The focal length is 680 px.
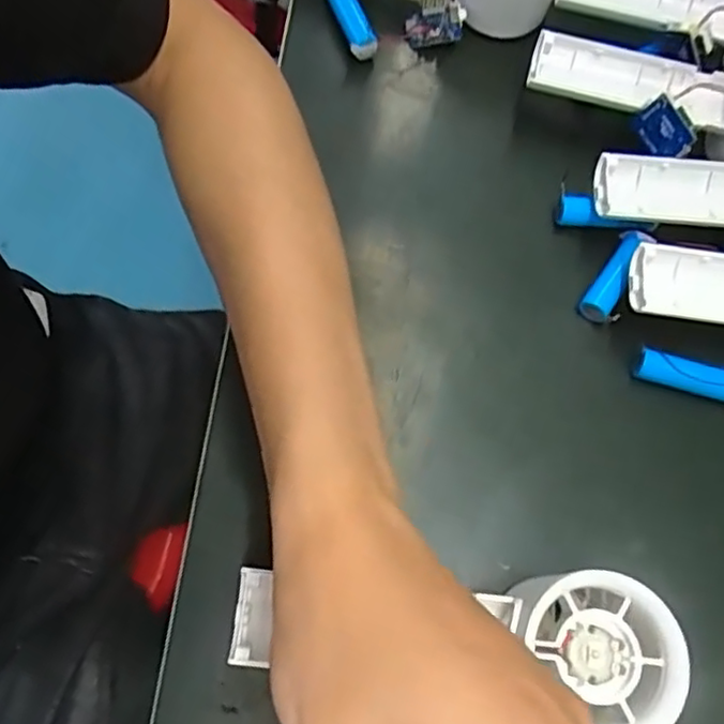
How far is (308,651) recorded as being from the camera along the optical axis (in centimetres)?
17.1

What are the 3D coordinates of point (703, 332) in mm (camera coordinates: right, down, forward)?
(156, -13, 317)

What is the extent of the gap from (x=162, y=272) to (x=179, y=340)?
70.3 cm

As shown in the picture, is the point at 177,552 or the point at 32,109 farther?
the point at 32,109

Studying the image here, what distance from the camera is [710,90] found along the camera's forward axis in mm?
348

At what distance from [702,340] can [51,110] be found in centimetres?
103.1

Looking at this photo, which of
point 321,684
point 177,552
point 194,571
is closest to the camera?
point 321,684

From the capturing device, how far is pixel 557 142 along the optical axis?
0.376 meters

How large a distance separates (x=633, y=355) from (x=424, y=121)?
174 millimetres

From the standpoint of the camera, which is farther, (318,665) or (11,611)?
(11,611)

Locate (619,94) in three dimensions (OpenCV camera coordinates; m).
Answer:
(0.133, -0.138, 0.357)

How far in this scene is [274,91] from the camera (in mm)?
289

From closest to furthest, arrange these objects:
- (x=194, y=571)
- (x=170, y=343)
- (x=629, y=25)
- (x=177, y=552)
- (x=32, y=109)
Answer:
1. (x=194, y=571)
2. (x=629, y=25)
3. (x=170, y=343)
4. (x=177, y=552)
5. (x=32, y=109)

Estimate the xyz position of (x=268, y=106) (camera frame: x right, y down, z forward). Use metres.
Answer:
(-0.039, -0.105, 0.279)

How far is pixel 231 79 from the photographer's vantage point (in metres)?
0.279

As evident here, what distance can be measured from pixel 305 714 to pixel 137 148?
1057mm

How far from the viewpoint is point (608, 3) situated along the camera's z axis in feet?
1.222

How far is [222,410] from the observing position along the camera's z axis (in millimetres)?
304

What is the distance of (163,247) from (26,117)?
285 mm

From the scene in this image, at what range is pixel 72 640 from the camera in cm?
42.5

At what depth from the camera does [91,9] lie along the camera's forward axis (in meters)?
0.275

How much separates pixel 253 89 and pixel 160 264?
0.941 meters

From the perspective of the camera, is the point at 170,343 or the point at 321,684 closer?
the point at 321,684
